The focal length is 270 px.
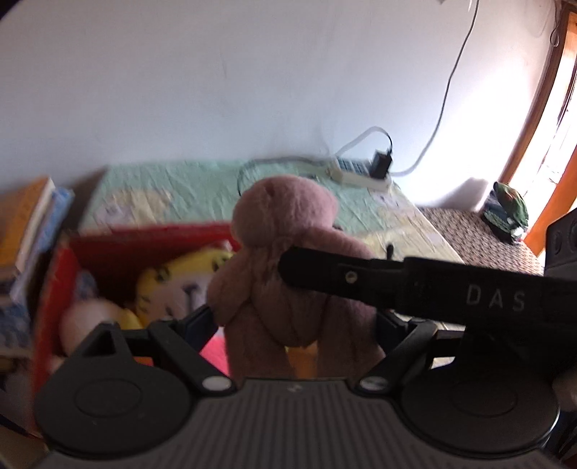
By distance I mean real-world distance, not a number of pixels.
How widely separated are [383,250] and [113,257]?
0.440 metres

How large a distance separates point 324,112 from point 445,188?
0.679 meters

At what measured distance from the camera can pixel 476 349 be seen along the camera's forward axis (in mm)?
72

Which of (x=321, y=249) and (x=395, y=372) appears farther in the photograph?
(x=321, y=249)

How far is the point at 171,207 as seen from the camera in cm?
44.6

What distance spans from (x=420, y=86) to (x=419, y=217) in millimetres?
409

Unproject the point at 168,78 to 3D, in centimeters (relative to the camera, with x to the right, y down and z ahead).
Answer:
(-26.8, -33.5, 43.7)

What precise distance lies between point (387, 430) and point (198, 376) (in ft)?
0.160

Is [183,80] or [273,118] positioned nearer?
[183,80]

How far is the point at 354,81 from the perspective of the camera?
1.930ft

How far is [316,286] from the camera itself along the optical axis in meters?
0.105

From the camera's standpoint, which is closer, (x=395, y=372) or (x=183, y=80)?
(x=395, y=372)

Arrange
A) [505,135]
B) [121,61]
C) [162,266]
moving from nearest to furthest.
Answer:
[162,266], [121,61], [505,135]

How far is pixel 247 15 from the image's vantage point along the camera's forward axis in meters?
0.400

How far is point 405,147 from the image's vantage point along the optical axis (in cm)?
78.8

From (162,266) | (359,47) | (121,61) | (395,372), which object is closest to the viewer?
(395,372)

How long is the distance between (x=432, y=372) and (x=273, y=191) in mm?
110

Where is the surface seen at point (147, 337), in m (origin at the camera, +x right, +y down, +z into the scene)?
(-0.054, 0.035, 0.081)

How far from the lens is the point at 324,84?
0.570 metres

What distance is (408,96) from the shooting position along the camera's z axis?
2.168ft

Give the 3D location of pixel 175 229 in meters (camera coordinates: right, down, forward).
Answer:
(-0.111, -0.009, 0.227)

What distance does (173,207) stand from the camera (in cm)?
44.7

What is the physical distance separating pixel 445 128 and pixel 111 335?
101.8 cm
